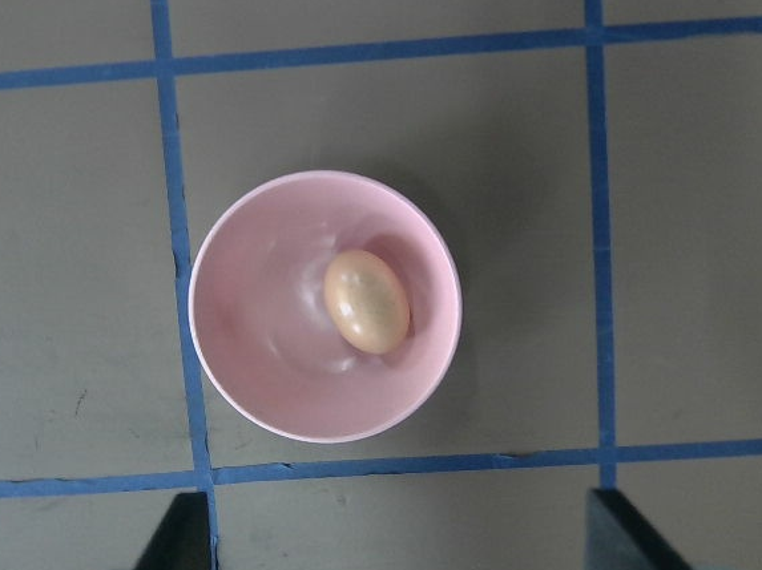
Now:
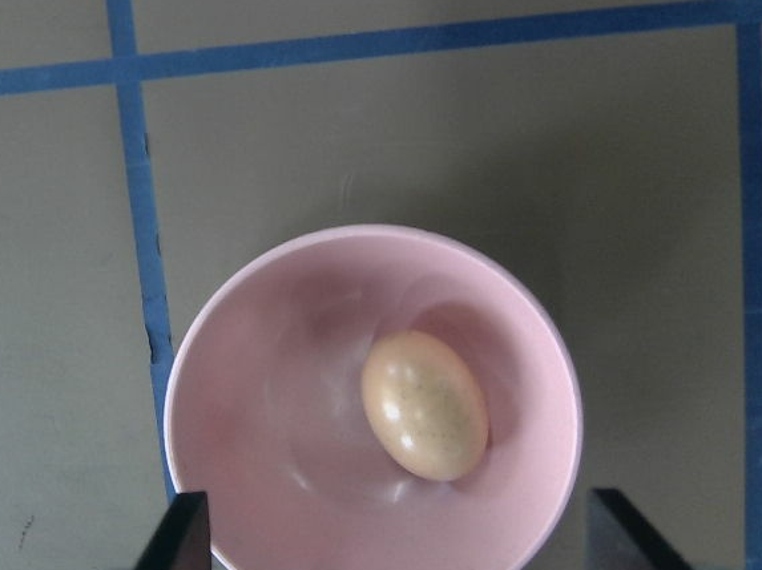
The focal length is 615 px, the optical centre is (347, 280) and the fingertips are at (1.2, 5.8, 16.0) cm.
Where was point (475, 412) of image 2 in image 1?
[399, 307]
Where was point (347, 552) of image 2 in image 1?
[309, 397]
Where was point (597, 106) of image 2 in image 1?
[490, 101]
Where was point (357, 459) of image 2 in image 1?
[321, 345]
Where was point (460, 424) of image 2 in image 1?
[389, 316]
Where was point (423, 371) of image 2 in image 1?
[366, 278]
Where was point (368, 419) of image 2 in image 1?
[328, 312]
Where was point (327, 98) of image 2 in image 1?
[303, 91]
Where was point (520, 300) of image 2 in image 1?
[428, 231]
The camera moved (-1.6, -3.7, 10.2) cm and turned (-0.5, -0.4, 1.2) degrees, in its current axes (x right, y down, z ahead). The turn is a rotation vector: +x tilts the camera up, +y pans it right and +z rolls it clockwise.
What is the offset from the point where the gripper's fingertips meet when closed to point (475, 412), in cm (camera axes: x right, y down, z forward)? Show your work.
Same point in image 1: (399, 307)
Lens distortion: small
With the camera's turn undone = (399, 307) rotated by (0.5, 0.4, -1.2) degrees = (404, 301)
Parallax in y = 301 − 412 = -111 px
Pixels from centre = 301 − 280 = 21 px
Depth = (focal length × move down − pixels from centre × move ahead) / parallax = (615 × (-3.7) − 21 × 10.2) / (-111) = (-2275.5 − 214.2) / (-111) = -2489.7 / (-111) = 22.4 cm
Right of the camera = (x − centre x) × depth / focal length = (475 − 347) × 22.4 / 615 = 4.7 cm
Down from the camera = (y − centre y) × depth / focal length = (412 − 280) × 22.4 / 615 = 4.8 cm
Offset = (right, down, depth) − fingertips = (4.7, 4.8, 22.4) − (1.2, 5.8, 16.0) = (3.5, -1.0, 6.4) cm
Between the fingers? no
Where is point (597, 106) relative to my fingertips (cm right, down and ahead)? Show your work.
Same point in image 1: (490, 101)
Lens distortion: small
With the camera's turn undone = (490, 101) rotated by (0.5, 0.4, -1.2) degrees = (491, 92)
Parallax in x = 491 − 597 = -106 px
Pixels from centre = 491 − 347 = 144 px
Depth = (focal length × move right − pixels from centre × move ahead) / parallax = (615 × (-1.6) − 144 × 10.2) / (-106) = (-984 − 1468.8) / (-106) = -2452.8 / (-106) = 23.1 cm
Right of the camera = (x − centre x) × depth / focal length = (597 − 347) × 23.1 / 615 = 9.4 cm
Down from the camera = (y − centre y) × depth / focal length = (106 − 280) × 23.1 / 615 = -6.5 cm
Offset = (right, down, depth) − fingertips = (9.4, -6.5, 23.1) − (1.2, 5.8, 16.0) = (8.2, -12.3, 7.1) cm
Between the fingers? no
